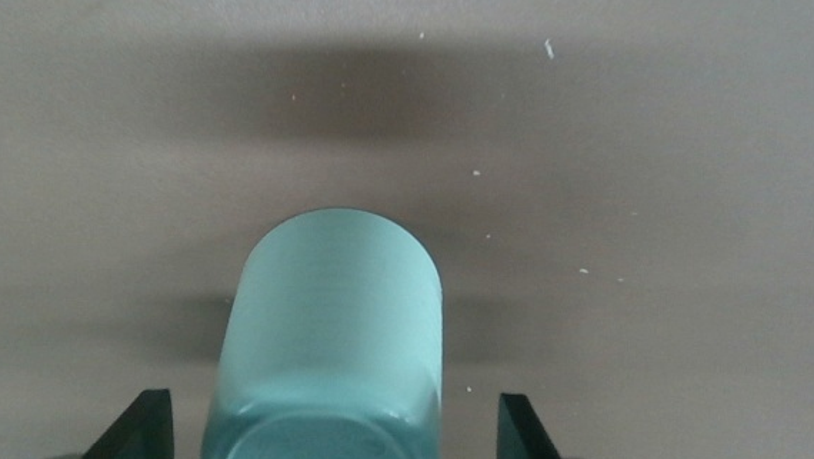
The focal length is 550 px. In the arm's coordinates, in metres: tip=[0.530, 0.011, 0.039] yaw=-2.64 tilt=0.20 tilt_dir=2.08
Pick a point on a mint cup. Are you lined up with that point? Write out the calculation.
Mint cup: pixel (332, 389)
Spot straight below the gripper: (341, 406)
Gap right in the picture ≈ 0.001 m
Gap up in the picture ≈ 0.034 m
Picture right, in the arm's axes = (cos(yaw), sin(yaw)) = (cos(-2.64), sin(-2.64)) = (-0.877, -0.481)
Picture up, in the arm's axes = (-sin(yaw), cos(yaw)) = (0.481, -0.877)
Move = gap right * picture right + gap up * picture up = 0.001 * (-0.877, -0.481) + 0.034 * (0.481, -0.877) = (0.015, -0.030) m
Target = tip + move = (0.530, 0.011) + (0.015, -0.030) = (0.545, -0.019) m
Distance to move = sqrt(0.015^2 + (-0.030)^2) = 0.034 m
Lined up (within 0.02 m)? 0.034 >= 0.02, so no
